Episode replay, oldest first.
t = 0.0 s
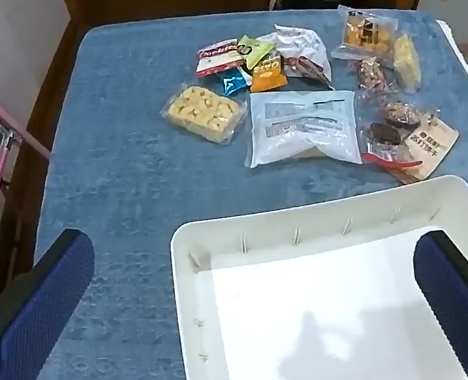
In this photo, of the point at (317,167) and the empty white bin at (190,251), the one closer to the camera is the empty white bin at (190,251).
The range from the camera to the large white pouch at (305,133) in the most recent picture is 45.4 centimetres.
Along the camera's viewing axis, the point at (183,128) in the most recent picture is 51.2 centimetres out.
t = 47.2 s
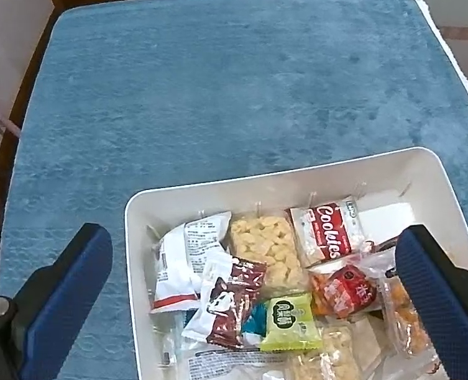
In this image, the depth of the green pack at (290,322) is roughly 31.0 centimetres.
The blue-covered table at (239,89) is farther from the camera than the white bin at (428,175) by 13.7 centimetres.
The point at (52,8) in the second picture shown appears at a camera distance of 149.3 centimetres.
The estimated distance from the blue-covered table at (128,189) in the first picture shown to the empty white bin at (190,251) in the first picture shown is 13.5 centimetres.
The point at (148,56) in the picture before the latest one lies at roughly 58.3 centimetres from the camera.
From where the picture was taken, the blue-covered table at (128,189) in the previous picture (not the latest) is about 47.2 centimetres away.
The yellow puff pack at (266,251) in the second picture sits 36.8 centimetres from the camera.
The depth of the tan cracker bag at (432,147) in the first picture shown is 46.5 centimetres.
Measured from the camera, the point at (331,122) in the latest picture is 47.7 centimetres away.
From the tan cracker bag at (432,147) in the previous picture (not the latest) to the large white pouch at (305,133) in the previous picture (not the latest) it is 18.3 centimetres.
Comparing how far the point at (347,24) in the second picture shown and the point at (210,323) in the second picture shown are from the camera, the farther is the point at (347,24) in the second picture shown.
